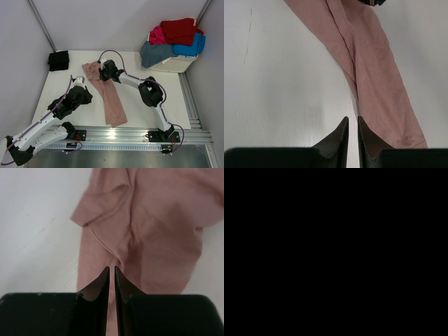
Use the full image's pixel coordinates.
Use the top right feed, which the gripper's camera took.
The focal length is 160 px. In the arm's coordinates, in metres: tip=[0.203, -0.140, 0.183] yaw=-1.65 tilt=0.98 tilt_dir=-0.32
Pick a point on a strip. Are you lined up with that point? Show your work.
Strip: pixel (380, 109)
Where the gripper would land if it went straight down: (323, 115)
Gap right in the image ≈ 0.118 m
Gap up in the image ≈ 0.008 m
Image right, in the arm's axes = (cos(yaw), sin(yaw)) = (cos(-1.65), sin(-1.65)) = (-0.079, -0.997)
Image up, in the arm's axes = (-sin(yaw), cos(yaw)) = (0.997, -0.079)
Move = gap right · image right + gap up · image up = 0.118 · (-0.079, -0.997) + 0.008 · (0.997, -0.079) = (-0.001, -0.118) m
Target = tip + move = (0.203, -0.140) + (-0.001, -0.118) = (0.202, -0.258) m
Length of the move = √((-0.001)² + (-0.118)²) = 0.118 m
Lined up (within 0.02 m)? 0.118 ≥ 0.02, so no
